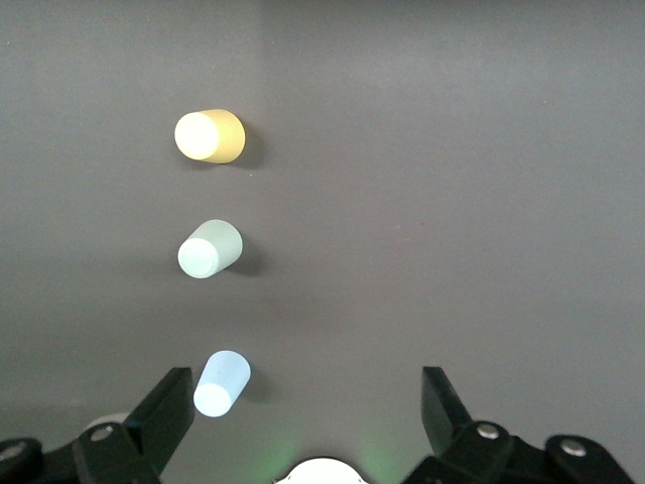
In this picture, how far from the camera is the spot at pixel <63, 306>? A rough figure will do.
Roughly 64 cm.
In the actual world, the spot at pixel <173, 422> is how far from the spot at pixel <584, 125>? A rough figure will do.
I get 62 cm.
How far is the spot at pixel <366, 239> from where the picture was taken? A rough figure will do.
It's roughly 59 cm from the lens.
